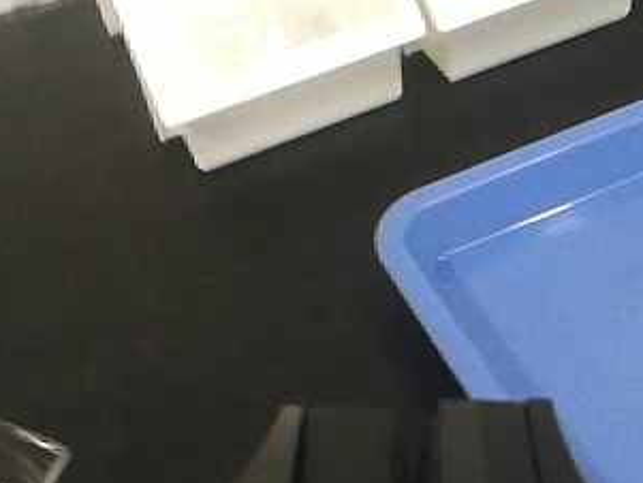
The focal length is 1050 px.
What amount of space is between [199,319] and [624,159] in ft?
0.753

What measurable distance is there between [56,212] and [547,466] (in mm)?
534

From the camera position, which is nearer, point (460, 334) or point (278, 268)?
point (460, 334)

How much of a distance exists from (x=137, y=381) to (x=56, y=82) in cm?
27.6

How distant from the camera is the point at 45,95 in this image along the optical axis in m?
0.694

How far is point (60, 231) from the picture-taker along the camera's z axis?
59.4cm

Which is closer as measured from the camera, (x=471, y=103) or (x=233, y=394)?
(x=233, y=394)

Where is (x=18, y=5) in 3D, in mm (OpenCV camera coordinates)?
(-219, -172, 785)

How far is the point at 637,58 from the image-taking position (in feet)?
2.012

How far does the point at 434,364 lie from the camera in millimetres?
478

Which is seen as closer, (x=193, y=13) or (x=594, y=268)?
(x=594, y=268)

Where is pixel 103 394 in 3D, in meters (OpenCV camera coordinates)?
(-0.100, 0.071, 0.504)

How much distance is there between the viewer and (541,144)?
0.522 m

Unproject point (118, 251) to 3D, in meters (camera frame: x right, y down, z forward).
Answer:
(-0.107, 0.005, 0.573)

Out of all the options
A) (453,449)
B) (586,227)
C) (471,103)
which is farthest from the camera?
(471,103)

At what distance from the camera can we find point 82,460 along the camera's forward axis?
47.9 cm

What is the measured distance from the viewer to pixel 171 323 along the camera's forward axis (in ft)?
1.732

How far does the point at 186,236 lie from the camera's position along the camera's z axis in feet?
1.877

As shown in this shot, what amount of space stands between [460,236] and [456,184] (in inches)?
1.02

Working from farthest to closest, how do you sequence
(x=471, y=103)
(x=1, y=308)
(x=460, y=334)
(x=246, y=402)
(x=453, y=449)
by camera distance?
(x=471, y=103), (x=1, y=308), (x=246, y=402), (x=460, y=334), (x=453, y=449)

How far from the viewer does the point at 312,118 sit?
607mm

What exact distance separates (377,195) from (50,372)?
0.187m
